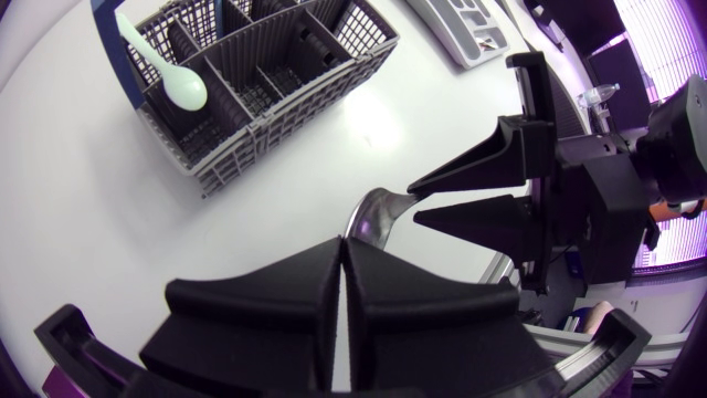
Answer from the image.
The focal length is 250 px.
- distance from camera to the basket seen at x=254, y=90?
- 24.5 cm
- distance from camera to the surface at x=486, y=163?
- 11.8 cm
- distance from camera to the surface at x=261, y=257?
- 24.4 cm
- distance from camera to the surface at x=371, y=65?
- 22.5 cm
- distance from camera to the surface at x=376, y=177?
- 30.6 cm
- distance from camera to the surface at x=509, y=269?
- 31.9 cm
